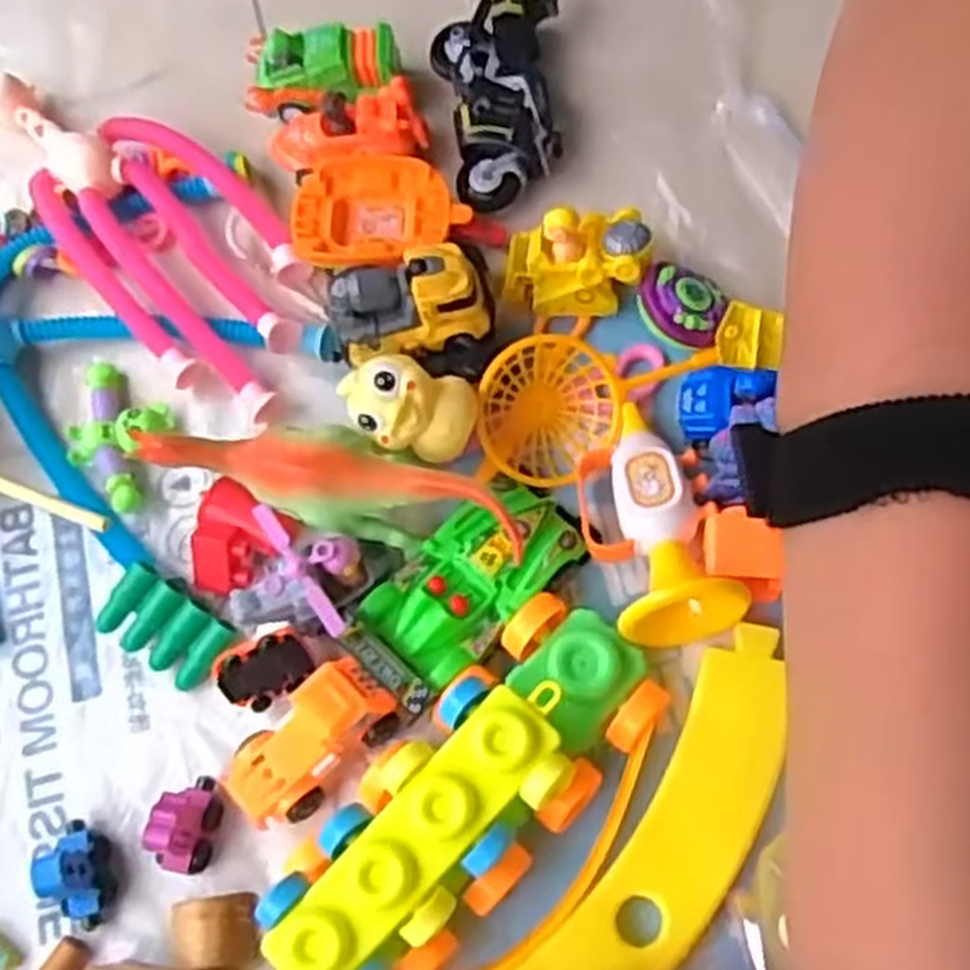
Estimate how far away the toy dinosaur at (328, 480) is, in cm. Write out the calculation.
Edge pixels: (131, 436), (523, 525)
Real size ≈ 19.7 cm
Apparent size = √((523 − 131)² + (525 − 436)²) = 402 px
Focal length ≈ 1030 px
Depth = focal length × real size / apparent size = 1030 × 19.7 / 402 = 50.5 cm
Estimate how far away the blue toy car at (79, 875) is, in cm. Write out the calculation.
Edge pixels: (74, 820), (74, 929)
Real size ≈ 5.0 cm
Apparent size = 929 − 820 = 109 px
Depth = focal length × real size / apparent size = 1030 × 5.0 / 109 = 47.2 cm
